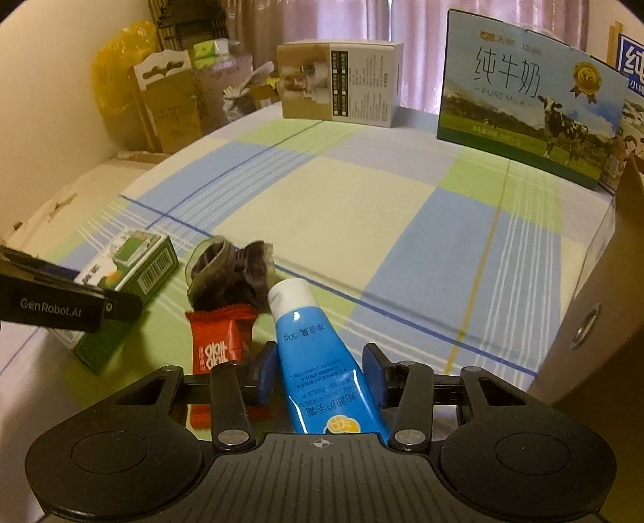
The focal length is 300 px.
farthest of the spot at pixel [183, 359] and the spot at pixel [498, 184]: The spot at pixel [498, 184].
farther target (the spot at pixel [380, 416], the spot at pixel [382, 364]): The spot at pixel [380, 416].
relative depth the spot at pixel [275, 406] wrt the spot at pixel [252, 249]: -3.5 centimeters.
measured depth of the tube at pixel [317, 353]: 13.6 centimeters.
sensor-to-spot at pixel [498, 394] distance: 7.2 centimeters.
